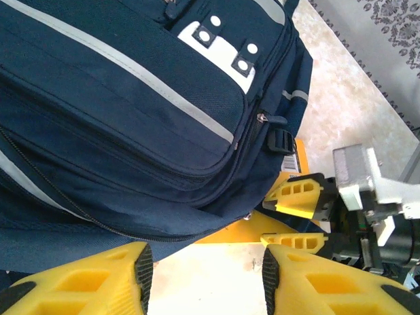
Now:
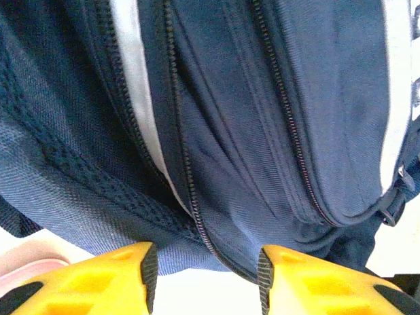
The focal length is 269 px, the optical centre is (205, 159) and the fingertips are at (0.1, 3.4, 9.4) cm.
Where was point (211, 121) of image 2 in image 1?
[73, 171]
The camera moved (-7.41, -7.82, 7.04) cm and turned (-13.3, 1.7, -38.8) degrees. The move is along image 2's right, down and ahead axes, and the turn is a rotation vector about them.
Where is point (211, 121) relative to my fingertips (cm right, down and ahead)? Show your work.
Match in image 1: (73, 171)
Lens distortion: small
Corrected for the turn = (73, 171) rotated by (13.3, -1.7, 38.8) degrees = (100, 17)
Shift in x = 100 - 211 = -111 px
Pixels from centre = 100 - 205 = -105 px
Depth = (focal length * move right - pixels from centre * move ahead) / shift = (269 * (-7.41) - (-105) * 7.04) / (-111) = (-1993.29 - (-739.2)) / (-111) = -1254.09 / (-111) = 11.3 cm
Right of the camera = (x - centre x) * depth / focal length = (211 - 205) * 11.3 / 269 = 0.3 cm
Down from the camera = (y - centre y) * depth / focal length = (121 - 159) * 11.3 / 269 = -1.6 cm
Offset = (right, down, depth) - fingertips = (0.3, -1.6, 11.3) - (0.1, 3.4, 9.4) = (0.2, -5.0, 1.9) cm
Would the fingertips close on that exact spot? no
